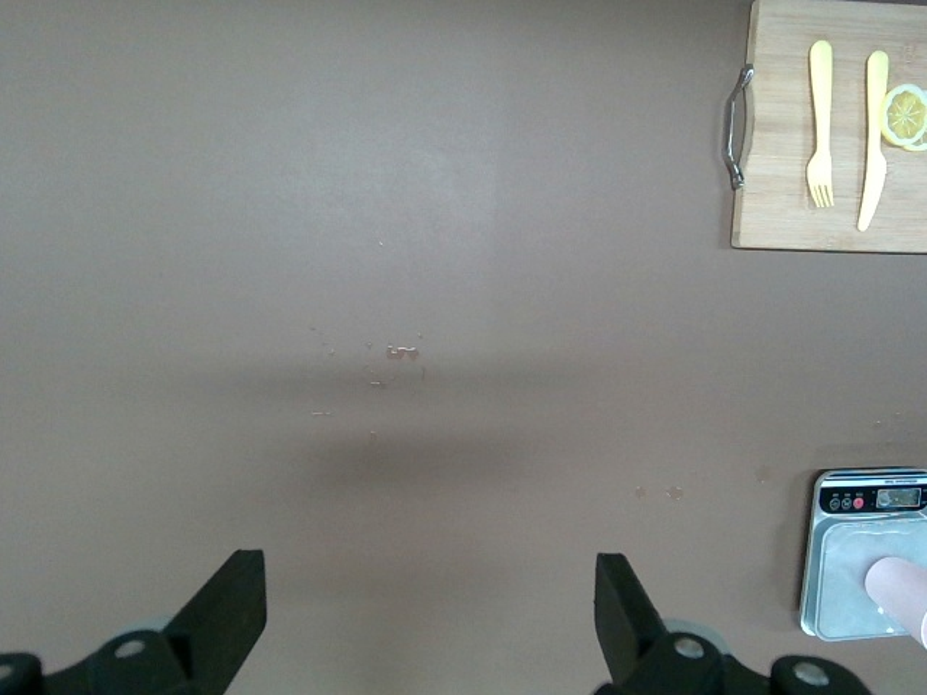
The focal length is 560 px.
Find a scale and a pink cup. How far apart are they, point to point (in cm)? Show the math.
Scale: at (866, 510), depth ~ 63.2 cm
Pink cup: at (895, 582), depth ~ 59.2 cm
Difference across the image ~ 6.5 cm
Depth difference = 63.2 - 59.2 = 4.0 cm
Total distance = sqrt(difference across the image**2 + depth difference**2) = sqrt(6.5**2 + 4.0**2) = 7.6 cm
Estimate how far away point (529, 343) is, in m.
0.580
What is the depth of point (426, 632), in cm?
61.9
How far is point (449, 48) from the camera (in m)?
0.525
